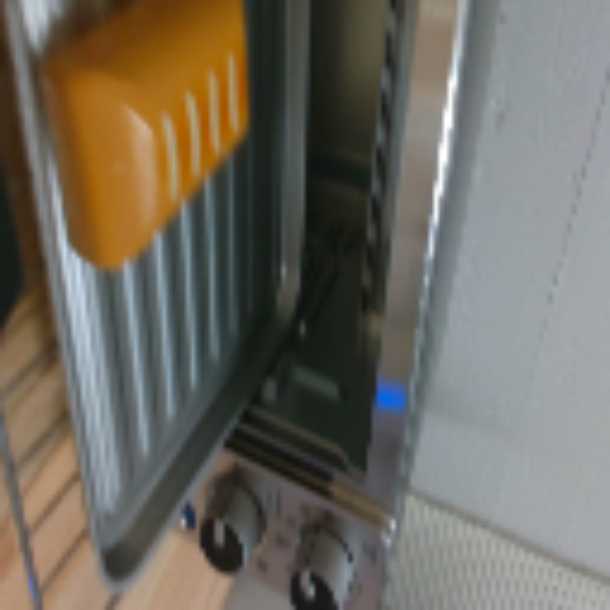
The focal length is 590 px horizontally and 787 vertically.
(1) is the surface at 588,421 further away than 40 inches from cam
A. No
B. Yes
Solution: A
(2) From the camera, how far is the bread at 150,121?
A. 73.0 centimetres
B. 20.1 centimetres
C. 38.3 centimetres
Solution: B
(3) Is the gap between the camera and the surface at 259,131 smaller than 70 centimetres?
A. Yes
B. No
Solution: A
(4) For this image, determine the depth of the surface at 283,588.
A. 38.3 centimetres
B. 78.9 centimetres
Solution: A
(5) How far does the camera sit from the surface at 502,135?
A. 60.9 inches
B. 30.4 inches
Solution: B
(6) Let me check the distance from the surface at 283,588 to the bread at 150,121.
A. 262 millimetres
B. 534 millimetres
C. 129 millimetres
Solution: A
